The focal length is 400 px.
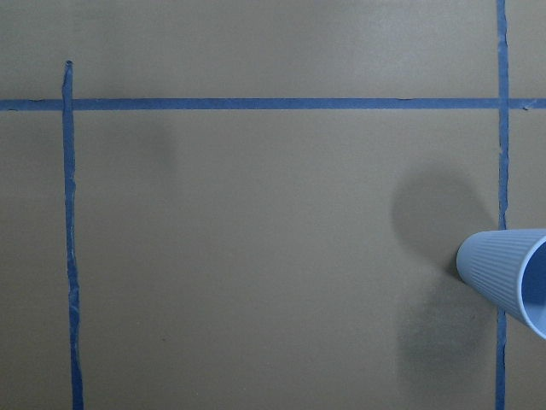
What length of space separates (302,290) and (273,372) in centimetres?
8.1

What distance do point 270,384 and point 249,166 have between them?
20.3cm

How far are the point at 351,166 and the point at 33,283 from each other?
0.305 metres

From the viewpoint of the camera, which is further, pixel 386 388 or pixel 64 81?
pixel 386 388

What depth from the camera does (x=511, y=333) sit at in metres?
0.381

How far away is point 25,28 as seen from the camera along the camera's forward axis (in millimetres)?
346

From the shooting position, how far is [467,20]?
370 millimetres

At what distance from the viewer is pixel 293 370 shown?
0.369m

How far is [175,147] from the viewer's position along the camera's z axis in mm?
357

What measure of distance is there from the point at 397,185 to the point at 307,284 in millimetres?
124

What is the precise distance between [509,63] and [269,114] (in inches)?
9.18

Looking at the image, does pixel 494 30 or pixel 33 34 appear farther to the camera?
pixel 494 30

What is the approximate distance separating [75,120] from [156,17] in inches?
4.57

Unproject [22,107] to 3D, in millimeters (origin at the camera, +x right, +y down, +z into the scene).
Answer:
(-221, -88, 348)

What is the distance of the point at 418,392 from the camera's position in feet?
1.237

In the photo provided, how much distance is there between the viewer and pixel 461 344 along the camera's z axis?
1.241 feet

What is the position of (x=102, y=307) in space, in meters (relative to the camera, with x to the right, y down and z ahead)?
(-0.153, 0.090, 0.357)

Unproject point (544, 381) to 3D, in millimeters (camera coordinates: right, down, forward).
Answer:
(265, 170, 384)

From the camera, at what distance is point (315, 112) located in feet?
1.193

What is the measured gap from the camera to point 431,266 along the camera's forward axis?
1.229ft
